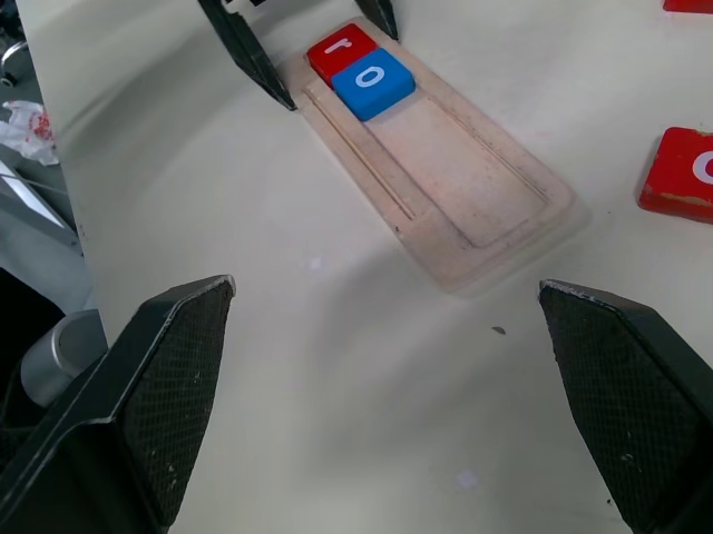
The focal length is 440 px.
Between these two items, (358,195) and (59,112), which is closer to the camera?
(358,195)

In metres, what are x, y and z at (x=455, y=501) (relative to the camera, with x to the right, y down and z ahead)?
(0.028, 0.064, 0.119)

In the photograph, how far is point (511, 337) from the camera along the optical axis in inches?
5.39

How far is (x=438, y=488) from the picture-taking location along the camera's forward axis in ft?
0.404

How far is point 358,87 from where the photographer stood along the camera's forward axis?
0.210 m

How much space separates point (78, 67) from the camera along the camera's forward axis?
323 mm

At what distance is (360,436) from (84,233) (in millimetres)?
188

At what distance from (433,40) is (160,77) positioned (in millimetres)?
173

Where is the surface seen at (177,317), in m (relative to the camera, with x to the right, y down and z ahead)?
(-0.028, 0.008, 0.072)

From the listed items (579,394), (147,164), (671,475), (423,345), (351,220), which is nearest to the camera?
(671,475)

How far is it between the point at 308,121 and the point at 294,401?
13.5 centimetres

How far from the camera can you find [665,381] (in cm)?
6.2

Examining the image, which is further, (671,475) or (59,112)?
(59,112)

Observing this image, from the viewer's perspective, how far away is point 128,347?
2.55 inches

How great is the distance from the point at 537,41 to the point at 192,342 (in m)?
0.204

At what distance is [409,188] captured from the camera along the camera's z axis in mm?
179

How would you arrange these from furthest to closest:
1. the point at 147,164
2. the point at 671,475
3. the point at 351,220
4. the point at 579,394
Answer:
1. the point at 147,164
2. the point at 351,220
3. the point at 579,394
4. the point at 671,475

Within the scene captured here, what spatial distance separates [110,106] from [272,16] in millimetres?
120

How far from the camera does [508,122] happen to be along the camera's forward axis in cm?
18.3

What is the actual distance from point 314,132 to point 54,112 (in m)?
0.216

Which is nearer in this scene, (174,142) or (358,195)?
(358,195)

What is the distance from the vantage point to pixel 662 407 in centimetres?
6.2

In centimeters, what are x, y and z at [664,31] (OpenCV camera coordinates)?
(12.9, -9.7, 18.0)
